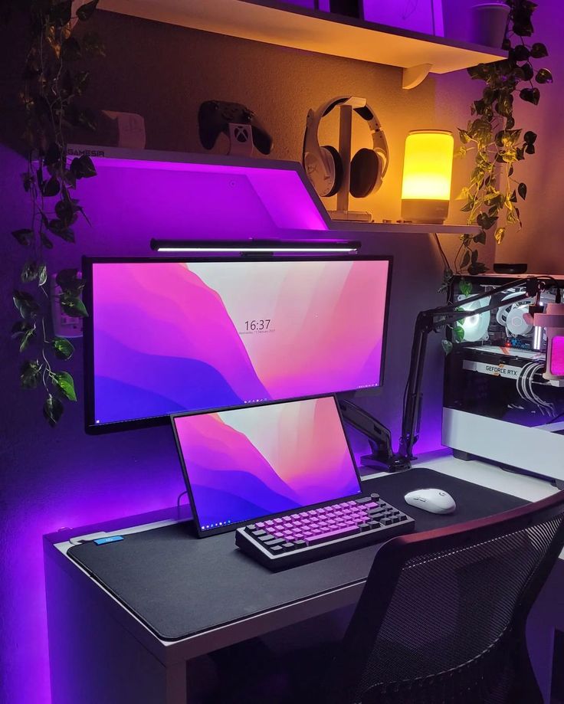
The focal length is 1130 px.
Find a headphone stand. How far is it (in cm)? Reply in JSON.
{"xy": [346, 171], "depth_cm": 257.1}
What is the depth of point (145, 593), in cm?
208.8
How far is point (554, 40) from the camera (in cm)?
303.1
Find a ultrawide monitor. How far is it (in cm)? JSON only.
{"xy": [227, 332], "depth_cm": 246.1}
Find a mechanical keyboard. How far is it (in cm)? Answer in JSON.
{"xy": [321, 532], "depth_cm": 226.1}
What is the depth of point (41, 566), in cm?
239.6
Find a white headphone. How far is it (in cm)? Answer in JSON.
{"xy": [331, 158], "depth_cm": 252.0}
